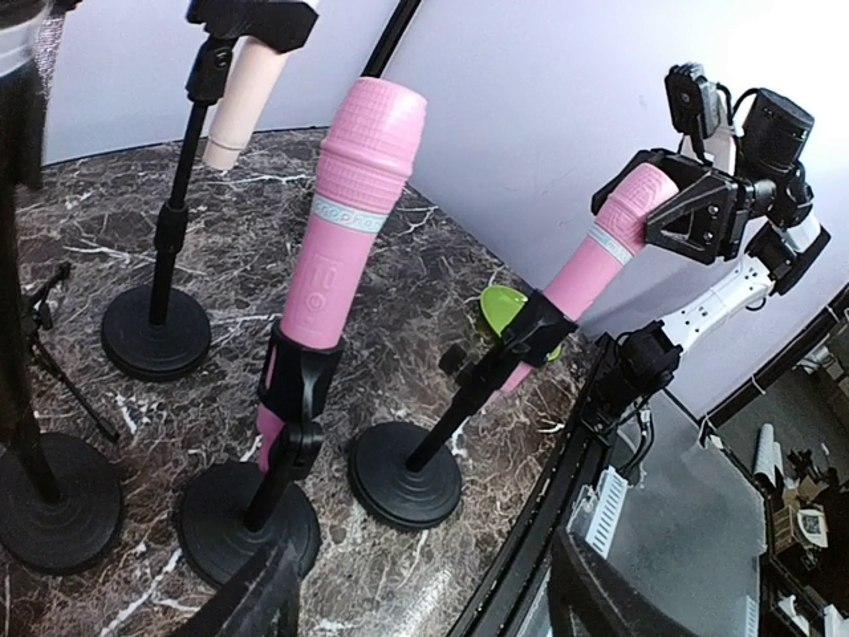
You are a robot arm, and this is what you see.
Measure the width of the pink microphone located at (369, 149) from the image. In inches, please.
1.4in

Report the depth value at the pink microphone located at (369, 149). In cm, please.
18.9cm

